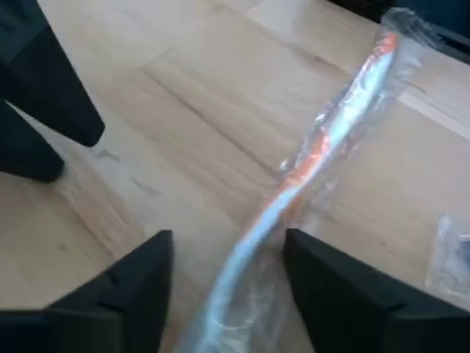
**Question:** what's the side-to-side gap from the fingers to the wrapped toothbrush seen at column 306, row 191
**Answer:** right: 2.7 centimetres

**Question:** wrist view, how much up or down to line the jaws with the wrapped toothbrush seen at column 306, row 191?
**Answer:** up: 1.5 centimetres

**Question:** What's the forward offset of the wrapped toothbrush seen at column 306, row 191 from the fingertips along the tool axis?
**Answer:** 0.7 centimetres

